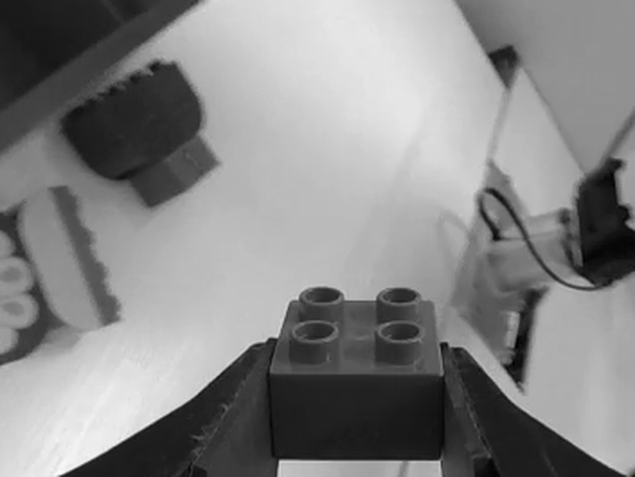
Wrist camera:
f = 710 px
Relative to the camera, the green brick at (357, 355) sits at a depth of 135 mm.
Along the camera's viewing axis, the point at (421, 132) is 634 mm out.
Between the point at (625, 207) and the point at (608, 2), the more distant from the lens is the point at (608, 2).
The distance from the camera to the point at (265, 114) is 478 mm.
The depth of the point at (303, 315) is 147 mm.
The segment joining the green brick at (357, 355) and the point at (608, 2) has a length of 743 mm.
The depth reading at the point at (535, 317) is 706 mm.
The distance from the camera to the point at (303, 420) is 131 mm.
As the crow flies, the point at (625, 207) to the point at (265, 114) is 291 mm.
